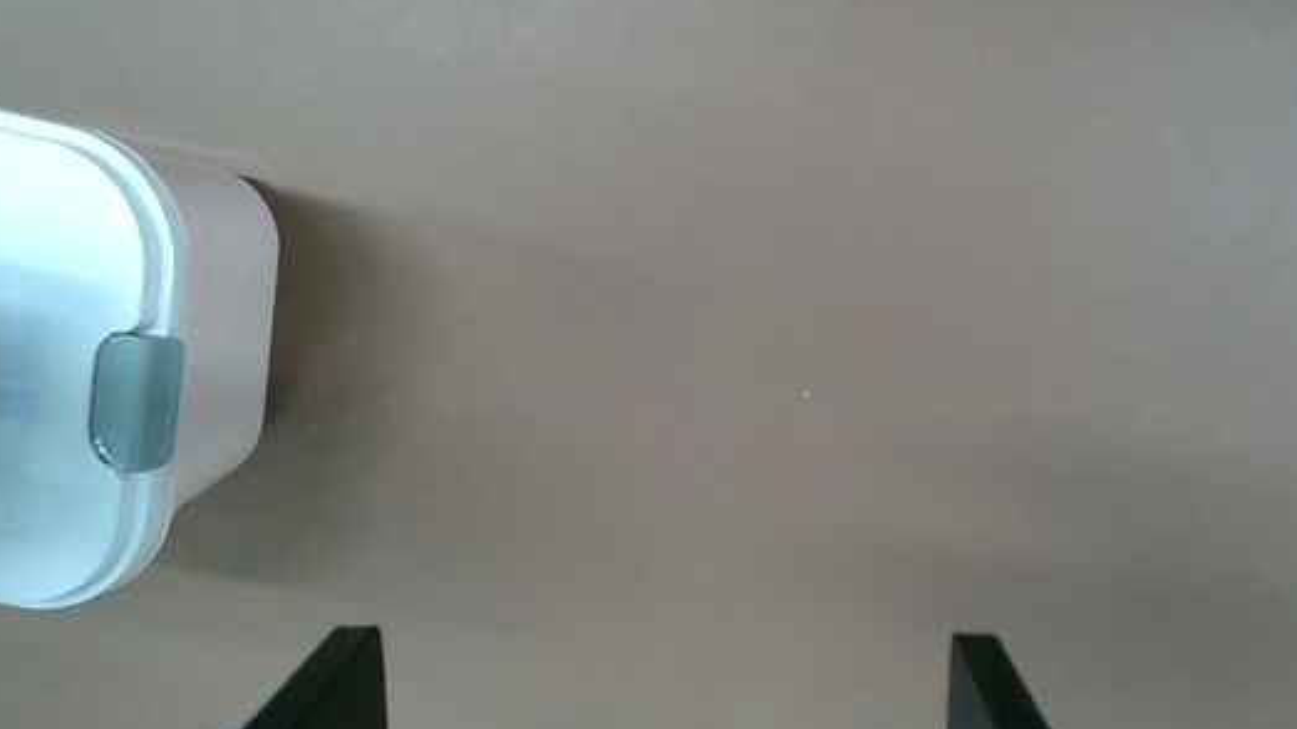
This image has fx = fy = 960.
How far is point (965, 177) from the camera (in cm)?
55.7
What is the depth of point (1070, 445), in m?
0.58
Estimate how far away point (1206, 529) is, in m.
0.58
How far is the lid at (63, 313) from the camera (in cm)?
47.4
